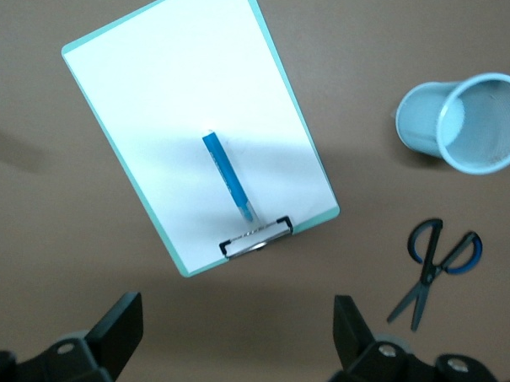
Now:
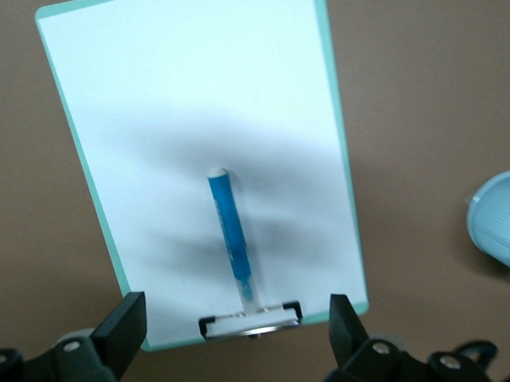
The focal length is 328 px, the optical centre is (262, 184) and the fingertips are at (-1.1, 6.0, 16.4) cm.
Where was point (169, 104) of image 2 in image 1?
[165, 94]
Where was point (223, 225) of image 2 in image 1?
[220, 169]
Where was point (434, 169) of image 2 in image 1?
[363, 97]
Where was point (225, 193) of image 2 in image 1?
[216, 145]
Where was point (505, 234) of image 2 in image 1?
[423, 130]
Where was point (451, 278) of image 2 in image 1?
[395, 175]
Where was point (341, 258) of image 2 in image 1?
[311, 178]
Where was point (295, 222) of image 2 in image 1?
[271, 157]
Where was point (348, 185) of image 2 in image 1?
[302, 122]
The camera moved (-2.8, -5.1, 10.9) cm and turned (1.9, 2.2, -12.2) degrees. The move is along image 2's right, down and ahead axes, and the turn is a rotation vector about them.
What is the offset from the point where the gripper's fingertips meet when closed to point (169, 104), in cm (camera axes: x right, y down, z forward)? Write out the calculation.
Same point in image 1: (165, 94)
Lens distortion: small, but there's too little parallax to triangulate reliably
Depth ≈ 26.5 cm
Right of the camera = (x − centre x) × depth ÷ focal length = (169 − 262) × 26.5 ÷ 328 = -7.5 cm
Down from the camera = (y − centre y) × depth ÷ focal length = (104 − 184) × 26.5 ÷ 328 = -6.5 cm
From the fingertips = (right, down, depth) − fingertips = (-7.5, -6.5, 26.5) − (-1.1, 6.0, 16.4) = (-6.4, -12.5, 10.1) cm
Between the fingers? no
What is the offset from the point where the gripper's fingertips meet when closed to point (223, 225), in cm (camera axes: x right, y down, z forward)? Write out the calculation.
Same point in image 1: (220, 169)
Lens distortion: small
With the camera's turn undone = (220, 169) rotated by (-1.9, -2.2, 12.2) degrees = (210, 170)
Disparity in y = 170 − 225 = -55 px
Pixels from centre = 170 − 184 = -14 px
Depth = (focal length × move down − pixels from centre × move ahead) ÷ disparity = (328 × (-5.1) − (-14) × 10.9) ÷ (-55) = (-1672.8 − (-152.6)) ÷ (-55) = -1520.2 ÷ (-55) = 27.6 cm
Right of the camera = (x − centre x) × depth ÷ focal length = (223 − 262) × 27.6 ÷ 328 = -3.3 cm
Down from the camera = (y − centre y) × depth ÷ focal length = (225 − 184) × 27.6 ÷ 328 = 3.5 cm
From the fingertips = (right, down, depth) − fingertips = (-3.3, 3.5, 27.6) − (-1.1, 6.0, 16.4) = (-2.2, -2.5, 11.2) cm
Between the fingers? no
